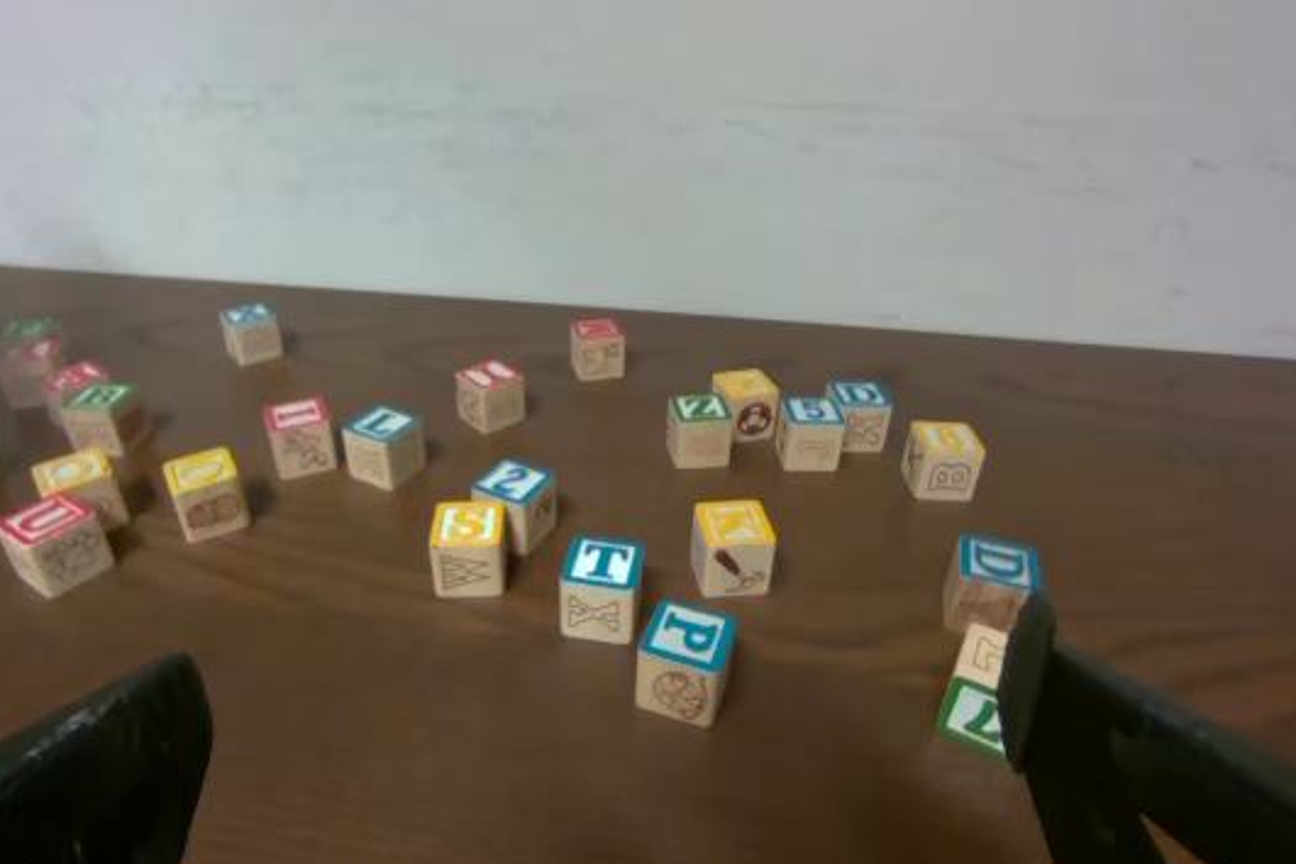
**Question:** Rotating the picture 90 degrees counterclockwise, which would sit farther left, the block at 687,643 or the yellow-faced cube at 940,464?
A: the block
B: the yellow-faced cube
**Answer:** B: the yellow-faced cube

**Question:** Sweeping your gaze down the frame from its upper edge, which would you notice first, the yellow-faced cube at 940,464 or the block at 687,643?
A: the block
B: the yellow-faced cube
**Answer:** B: the yellow-faced cube

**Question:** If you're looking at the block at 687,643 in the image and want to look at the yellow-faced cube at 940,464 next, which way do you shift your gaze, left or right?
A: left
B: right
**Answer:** B: right

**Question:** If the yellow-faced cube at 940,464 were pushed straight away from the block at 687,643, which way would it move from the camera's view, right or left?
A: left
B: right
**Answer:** B: right

